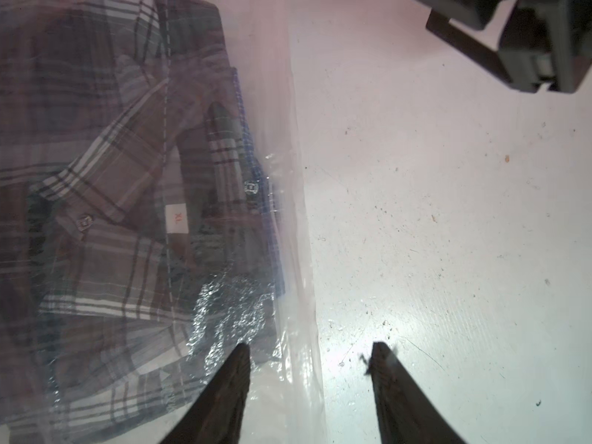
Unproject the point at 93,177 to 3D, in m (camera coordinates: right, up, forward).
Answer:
(-0.139, 0.029, 0.177)

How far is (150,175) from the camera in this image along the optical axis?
184 mm

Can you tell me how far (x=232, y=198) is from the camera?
196 millimetres

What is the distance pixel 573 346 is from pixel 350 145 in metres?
0.328

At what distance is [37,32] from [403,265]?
13.49 inches

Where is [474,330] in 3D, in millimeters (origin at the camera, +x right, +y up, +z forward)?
(189, -107, 254)

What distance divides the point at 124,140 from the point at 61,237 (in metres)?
0.073

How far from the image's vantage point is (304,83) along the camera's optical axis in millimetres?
242

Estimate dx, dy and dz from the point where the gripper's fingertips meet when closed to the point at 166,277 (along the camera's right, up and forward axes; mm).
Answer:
(-97, 12, 87)

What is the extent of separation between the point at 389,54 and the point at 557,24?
187 mm

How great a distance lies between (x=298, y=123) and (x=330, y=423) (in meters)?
0.270

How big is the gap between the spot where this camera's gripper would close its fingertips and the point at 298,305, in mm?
143

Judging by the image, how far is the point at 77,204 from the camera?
0.173 metres

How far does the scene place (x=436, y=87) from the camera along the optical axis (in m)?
0.258

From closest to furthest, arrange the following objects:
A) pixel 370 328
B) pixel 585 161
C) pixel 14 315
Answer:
pixel 14 315
pixel 370 328
pixel 585 161

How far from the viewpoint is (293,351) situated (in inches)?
9.25

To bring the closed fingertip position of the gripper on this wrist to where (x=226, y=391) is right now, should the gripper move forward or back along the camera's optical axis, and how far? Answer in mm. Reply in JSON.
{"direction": "back", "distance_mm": 24}

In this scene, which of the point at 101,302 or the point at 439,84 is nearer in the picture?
the point at 101,302

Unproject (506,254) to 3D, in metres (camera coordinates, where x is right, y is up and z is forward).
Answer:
(0.230, -0.033, 0.261)

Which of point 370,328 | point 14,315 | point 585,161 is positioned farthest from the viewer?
point 585,161

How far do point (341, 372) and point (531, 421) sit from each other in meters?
0.220

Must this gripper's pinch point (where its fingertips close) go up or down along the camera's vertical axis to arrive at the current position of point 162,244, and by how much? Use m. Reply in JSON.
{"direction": "up", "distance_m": 0.034}

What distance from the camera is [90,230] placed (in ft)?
0.567

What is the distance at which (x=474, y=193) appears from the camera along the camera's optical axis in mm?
260

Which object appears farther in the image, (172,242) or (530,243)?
(530,243)

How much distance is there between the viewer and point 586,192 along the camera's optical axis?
27.4 cm

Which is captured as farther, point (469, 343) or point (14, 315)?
point (469, 343)
